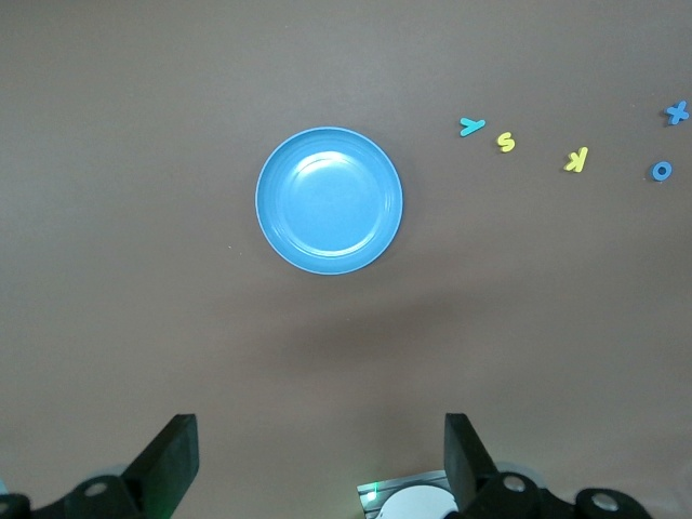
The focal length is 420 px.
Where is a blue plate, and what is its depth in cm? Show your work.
Position in the image: (328, 197)
Endpoints: (255, 201), (402, 201)
Apparent span = 402 − 255 = 147 px
True span ≈ 19.8 cm
Distance = focal length × true span / apparent span = 420 × 19.8 / 147 = 56.6 cm
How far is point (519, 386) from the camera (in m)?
0.648
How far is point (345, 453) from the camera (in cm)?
67.9
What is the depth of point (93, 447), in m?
0.681
